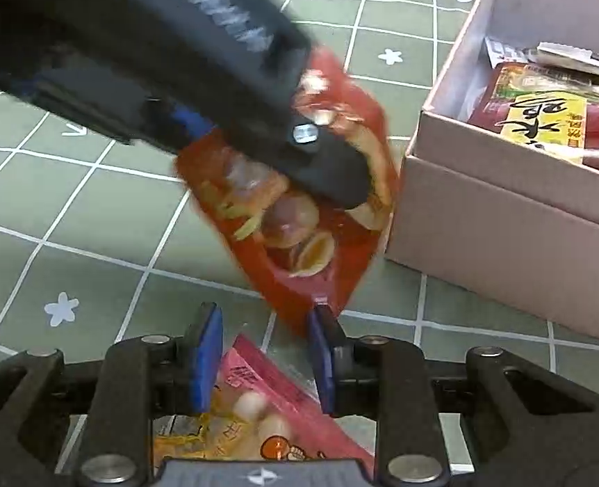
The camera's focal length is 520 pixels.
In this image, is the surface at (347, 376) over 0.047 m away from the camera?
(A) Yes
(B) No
A
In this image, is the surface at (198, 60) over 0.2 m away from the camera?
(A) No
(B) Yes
A
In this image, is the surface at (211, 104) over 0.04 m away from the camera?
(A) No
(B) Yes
B
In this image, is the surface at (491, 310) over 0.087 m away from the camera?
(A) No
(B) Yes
B
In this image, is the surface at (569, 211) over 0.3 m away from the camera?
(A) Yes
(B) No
B
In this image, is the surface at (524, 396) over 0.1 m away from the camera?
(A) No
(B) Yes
A
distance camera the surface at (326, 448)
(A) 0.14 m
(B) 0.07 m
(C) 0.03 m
A
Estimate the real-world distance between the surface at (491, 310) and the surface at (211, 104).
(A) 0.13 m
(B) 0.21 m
A
